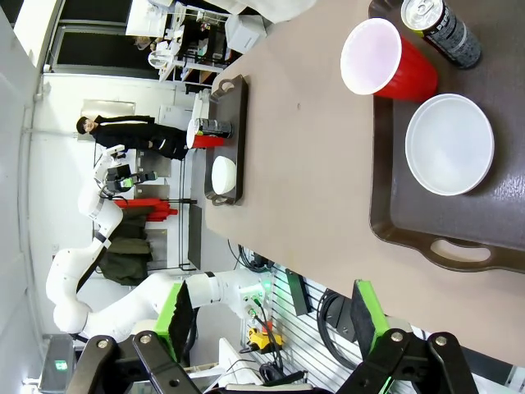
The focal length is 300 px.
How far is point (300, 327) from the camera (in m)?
0.838
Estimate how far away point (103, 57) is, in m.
3.612
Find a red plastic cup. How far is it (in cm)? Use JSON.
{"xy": [381, 65], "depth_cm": 31.2}
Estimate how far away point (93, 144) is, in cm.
359.6
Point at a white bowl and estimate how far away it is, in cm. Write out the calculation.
Location: (225, 168)
Edges: (223, 157), (223, 194)
Span in pixels = 194 - 157 = 37 px
Physical span ≈ 11.0 cm
Distance = focal length * physical span / span in pixels = 300 * 11.0 / 37 = 89.2 cm
